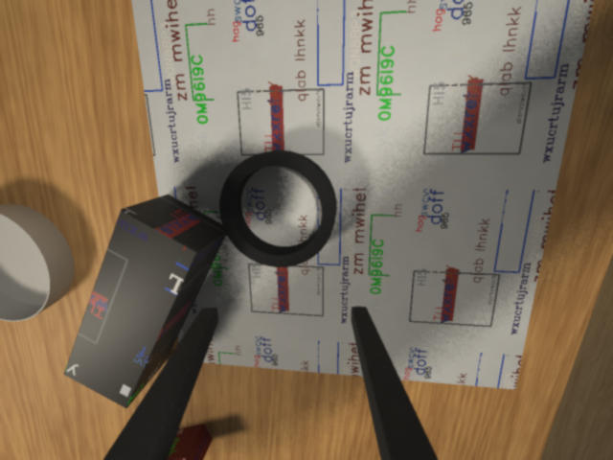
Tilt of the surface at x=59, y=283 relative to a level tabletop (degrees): 87
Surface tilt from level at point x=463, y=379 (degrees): 0
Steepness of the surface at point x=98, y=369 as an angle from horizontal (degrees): 0
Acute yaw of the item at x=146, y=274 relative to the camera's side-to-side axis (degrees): 62
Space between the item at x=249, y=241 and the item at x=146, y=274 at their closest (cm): 0.6
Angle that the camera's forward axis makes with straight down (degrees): 18
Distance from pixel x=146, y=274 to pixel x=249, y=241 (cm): 8.5
